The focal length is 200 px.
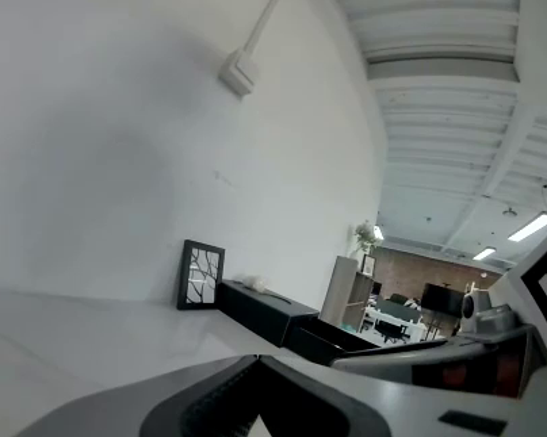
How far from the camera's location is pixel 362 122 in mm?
1313

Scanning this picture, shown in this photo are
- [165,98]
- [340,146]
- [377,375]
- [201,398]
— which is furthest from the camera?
[340,146]

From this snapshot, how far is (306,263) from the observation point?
87.8cm

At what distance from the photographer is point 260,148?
58.2 cm

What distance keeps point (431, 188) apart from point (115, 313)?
3533 millimetres

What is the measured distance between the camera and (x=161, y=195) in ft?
1.22

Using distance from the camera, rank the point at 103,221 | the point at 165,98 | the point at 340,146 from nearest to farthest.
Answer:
the point at 103,221 < the point at 165,98 < the point at 340,146

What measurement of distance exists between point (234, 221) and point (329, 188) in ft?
1.95

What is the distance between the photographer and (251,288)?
0.49 metres

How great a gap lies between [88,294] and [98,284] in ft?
0.08

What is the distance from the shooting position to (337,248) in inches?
45.84

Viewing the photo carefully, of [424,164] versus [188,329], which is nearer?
[188,329]

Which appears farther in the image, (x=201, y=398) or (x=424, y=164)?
(x=424, y=164)

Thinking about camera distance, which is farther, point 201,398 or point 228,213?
point 228,213

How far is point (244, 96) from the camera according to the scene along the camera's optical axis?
1.688 ft

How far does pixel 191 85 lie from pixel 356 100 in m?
1.16

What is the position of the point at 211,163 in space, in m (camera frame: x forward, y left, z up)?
(0.459, 0.138, 0.130)

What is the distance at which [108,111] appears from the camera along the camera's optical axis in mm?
277

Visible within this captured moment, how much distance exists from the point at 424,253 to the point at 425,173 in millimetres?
2664

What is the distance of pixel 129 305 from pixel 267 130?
22.21 inches

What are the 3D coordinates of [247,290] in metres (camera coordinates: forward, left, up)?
(0.468, 0.063, -0.172)

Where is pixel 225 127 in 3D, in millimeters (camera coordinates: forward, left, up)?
(479, 111, 221)

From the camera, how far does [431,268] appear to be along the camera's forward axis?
4.20 m
